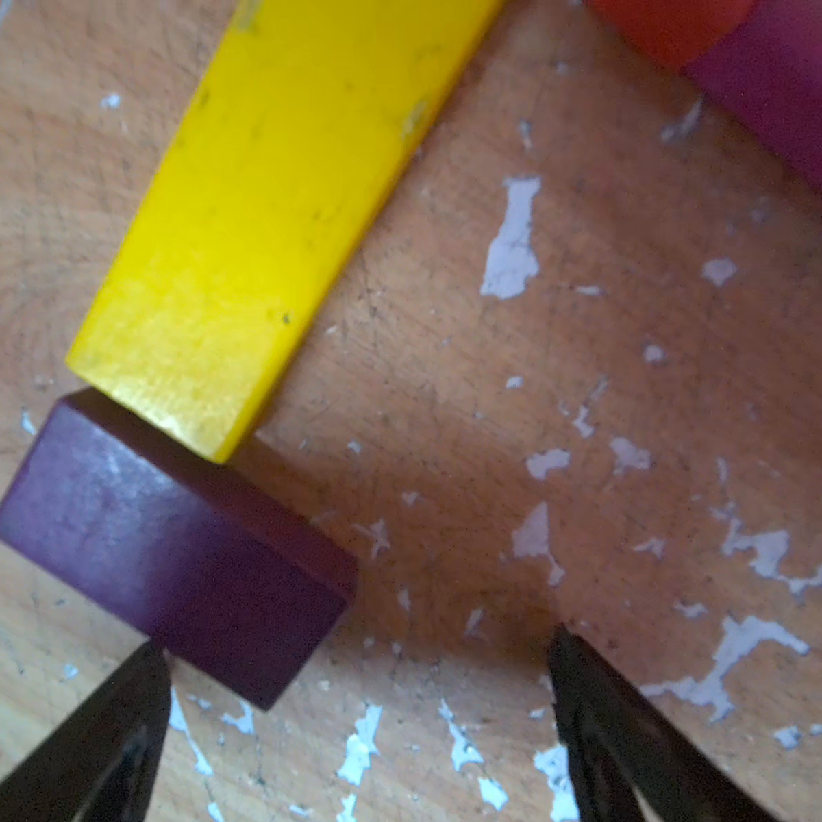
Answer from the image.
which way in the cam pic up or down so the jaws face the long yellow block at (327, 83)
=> up
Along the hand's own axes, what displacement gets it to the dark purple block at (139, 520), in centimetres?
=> left by 3.9 centimeters, up by 3.5 centimeters, forward by 0.0 centimeters
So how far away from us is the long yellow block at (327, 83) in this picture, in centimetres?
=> ~6.7 centimeters
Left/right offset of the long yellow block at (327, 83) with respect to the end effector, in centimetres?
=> left by 0.6 centimeters
